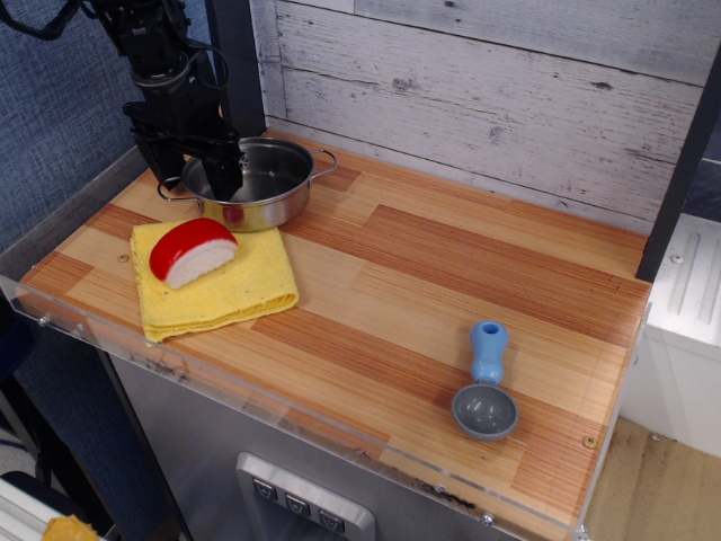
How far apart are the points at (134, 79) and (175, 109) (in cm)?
3.2
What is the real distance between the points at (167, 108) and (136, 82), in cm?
2.7
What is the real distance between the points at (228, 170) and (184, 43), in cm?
9.4
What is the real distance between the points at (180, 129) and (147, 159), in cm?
6.1
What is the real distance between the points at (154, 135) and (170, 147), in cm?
1.4
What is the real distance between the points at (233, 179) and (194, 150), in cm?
3.8
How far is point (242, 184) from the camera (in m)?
0.529
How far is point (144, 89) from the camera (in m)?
0.449
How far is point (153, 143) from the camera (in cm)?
51.2
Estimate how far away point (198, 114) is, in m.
0.487
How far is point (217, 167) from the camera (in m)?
0.486
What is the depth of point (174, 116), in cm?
47.0
